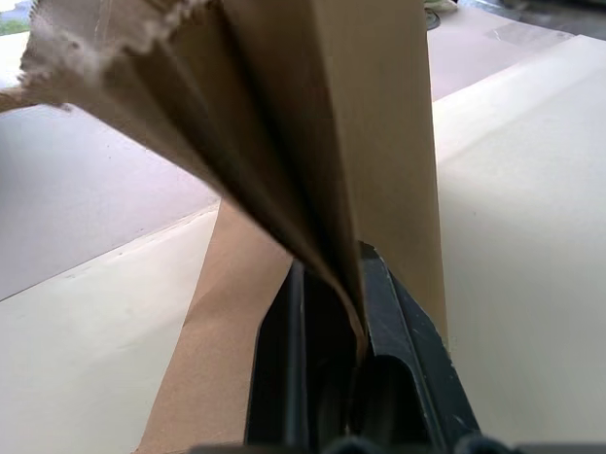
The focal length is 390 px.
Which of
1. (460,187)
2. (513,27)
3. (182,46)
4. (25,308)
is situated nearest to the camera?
(182,46)

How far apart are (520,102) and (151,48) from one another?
1.043 feet

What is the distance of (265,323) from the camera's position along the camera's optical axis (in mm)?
70

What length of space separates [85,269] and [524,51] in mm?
429

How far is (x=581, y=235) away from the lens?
194mm

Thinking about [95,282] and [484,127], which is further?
[484,127]

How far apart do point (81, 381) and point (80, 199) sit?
10.6cm

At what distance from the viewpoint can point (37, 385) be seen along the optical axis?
0.419ft

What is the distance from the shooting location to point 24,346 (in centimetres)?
13.8

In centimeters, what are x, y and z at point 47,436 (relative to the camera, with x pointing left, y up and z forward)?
(7.7, -6.4, 11.5)

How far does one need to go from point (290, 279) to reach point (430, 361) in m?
0.03

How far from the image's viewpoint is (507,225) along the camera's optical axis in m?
0.20

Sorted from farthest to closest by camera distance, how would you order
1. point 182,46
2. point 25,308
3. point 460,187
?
point 460,187 → point 25,308 → point 182,46

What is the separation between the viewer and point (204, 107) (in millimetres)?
62

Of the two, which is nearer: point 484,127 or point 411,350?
point 411,350

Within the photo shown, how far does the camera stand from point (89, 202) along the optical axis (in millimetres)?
200

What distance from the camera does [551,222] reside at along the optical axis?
0.20 meters

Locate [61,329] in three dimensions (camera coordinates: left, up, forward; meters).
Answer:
(0.092, -0.039, 0.145)

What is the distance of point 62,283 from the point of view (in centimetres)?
16.2

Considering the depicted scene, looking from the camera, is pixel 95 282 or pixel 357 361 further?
pixel 95 282

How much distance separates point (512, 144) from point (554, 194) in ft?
0.17

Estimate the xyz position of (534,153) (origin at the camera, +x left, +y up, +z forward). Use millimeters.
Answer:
(-148, 48, 247)

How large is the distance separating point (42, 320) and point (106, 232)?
0.165 feet
